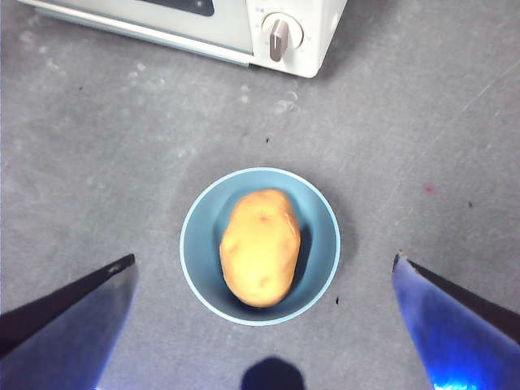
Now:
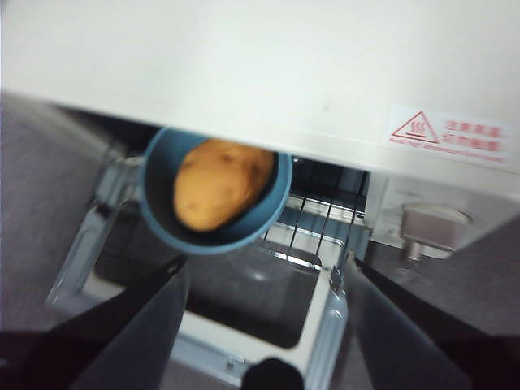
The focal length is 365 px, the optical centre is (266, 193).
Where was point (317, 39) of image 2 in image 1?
out of view
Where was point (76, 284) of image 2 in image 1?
out of view
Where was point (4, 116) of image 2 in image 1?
out of view
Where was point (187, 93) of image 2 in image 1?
out of view
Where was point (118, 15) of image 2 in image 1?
out of view
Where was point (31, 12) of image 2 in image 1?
out of view
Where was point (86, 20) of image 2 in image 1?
out of view
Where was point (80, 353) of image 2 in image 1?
on the gripper
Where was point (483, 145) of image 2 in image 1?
out of view
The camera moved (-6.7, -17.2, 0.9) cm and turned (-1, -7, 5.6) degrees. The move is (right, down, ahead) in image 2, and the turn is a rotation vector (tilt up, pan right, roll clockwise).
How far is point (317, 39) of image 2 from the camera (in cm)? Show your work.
Match in image 1: out of view, so can't triangulate
Depth by eye: about 20.0 cm
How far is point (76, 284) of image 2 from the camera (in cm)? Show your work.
Match in image 1: out of view, so can't triangulate
Depth by eye: about 41.4 cm
